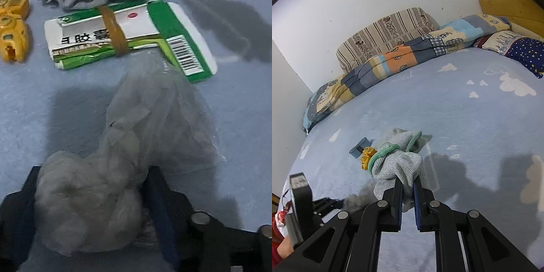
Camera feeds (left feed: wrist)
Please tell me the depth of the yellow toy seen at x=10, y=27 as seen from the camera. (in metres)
0.124

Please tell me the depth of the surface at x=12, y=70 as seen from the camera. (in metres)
0.133

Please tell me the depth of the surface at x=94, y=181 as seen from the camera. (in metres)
0.096

